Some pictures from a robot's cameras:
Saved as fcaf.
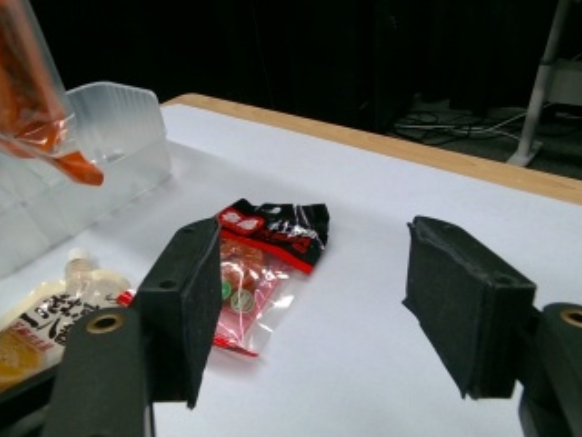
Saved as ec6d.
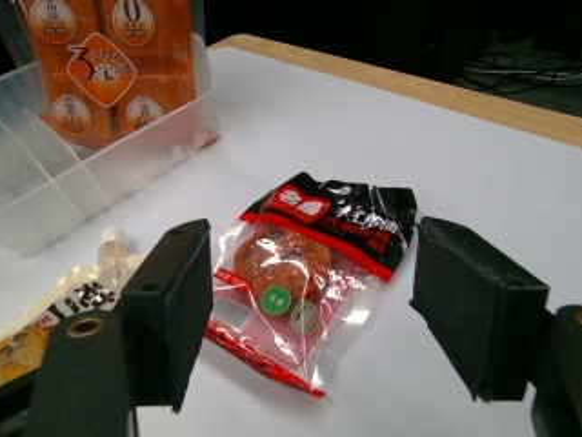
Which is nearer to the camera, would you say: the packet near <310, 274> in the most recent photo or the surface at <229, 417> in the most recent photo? surface at <229, 417> in the most recent photo
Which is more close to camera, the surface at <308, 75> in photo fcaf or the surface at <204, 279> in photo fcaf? surface at <204, 279> in photo fcaf
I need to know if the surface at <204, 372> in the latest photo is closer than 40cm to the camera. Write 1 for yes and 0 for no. 1
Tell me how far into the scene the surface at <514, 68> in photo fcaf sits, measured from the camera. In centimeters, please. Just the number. 185.5
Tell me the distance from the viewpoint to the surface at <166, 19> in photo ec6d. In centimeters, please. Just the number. 32.6
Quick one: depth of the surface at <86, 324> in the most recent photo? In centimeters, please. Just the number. 6.7
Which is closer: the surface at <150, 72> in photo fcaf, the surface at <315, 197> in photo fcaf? surface at <315, 197> in photo fcaf
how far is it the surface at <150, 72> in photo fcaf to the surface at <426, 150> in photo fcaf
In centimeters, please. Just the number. 119.0
